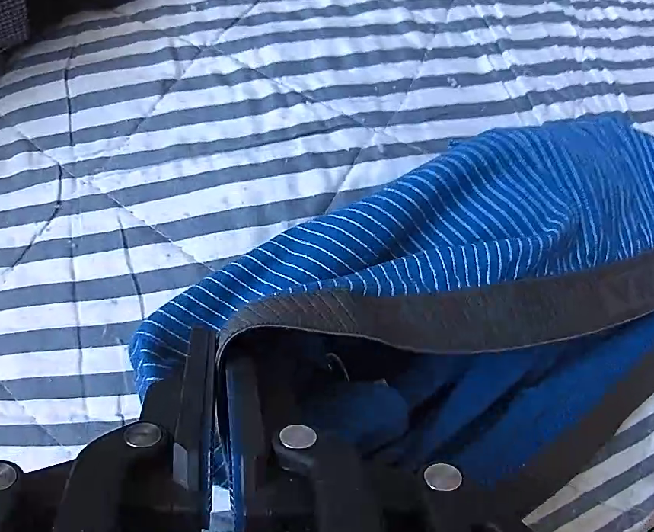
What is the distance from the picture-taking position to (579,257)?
0.177 meters

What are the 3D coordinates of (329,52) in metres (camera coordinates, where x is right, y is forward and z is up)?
(0.005, 0.247, 0.119)

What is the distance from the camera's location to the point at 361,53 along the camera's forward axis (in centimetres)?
24.9

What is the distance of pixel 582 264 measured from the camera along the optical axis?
0.177m

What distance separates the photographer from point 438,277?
0.526 ft

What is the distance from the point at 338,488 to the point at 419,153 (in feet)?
0.628

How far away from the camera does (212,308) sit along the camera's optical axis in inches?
5.79

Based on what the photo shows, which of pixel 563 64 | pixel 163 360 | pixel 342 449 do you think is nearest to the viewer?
pixel 342 449

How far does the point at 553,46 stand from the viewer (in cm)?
27.2

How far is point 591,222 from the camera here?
179 millimetres

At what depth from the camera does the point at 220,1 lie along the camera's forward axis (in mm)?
253

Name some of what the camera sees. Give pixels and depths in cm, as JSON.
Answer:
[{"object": "striped quilt", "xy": [292, 19], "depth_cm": 25.3}]

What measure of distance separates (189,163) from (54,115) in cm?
8.8

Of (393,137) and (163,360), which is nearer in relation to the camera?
(163,360)

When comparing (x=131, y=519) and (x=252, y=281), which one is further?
(x=252, y=281)

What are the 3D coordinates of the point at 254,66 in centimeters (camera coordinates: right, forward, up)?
(-3.7, 23.9, 10.9)

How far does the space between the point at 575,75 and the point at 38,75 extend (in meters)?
0.343

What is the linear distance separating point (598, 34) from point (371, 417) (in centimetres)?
32.7
